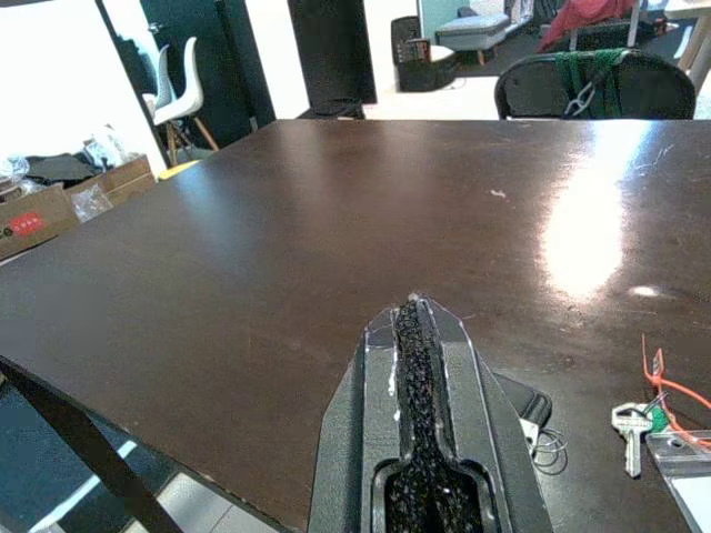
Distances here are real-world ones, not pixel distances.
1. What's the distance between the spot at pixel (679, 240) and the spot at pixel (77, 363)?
Around 21.0 inches, point to point.
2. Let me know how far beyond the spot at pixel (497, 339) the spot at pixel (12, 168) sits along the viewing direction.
The spot at pixel (12, 168) sits 43.2 inches further back.
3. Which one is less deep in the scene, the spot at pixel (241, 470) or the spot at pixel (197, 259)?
The spot at pixel (241, 470) is closer to the camera.
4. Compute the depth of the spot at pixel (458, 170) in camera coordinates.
About 22.9 inches from the camera.
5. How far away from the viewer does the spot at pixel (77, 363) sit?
Roughly 15.4 inches.
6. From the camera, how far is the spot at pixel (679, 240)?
Roughly 15.1 inches.
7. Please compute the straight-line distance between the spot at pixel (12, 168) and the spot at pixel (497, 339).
approx 65.6 inches
